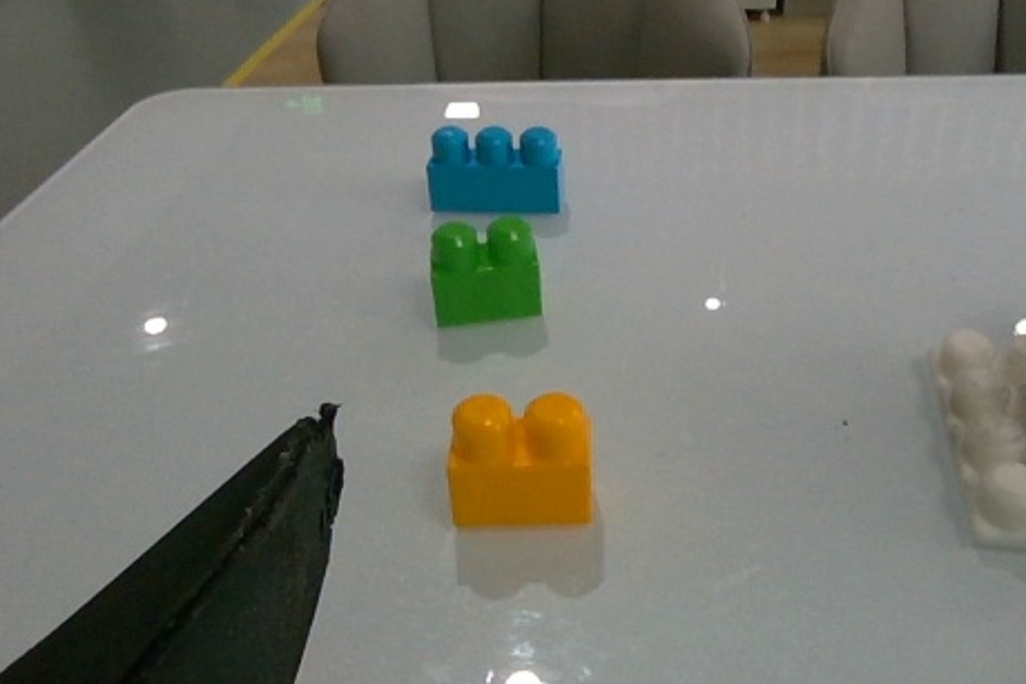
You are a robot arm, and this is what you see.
(1) Any idea how wide the block near (518, 471) is?
Solution: 61 mm.
(2) What depth would a depth sensor at the camera report for the block near (518, 471)?
Solution: 384 mm.
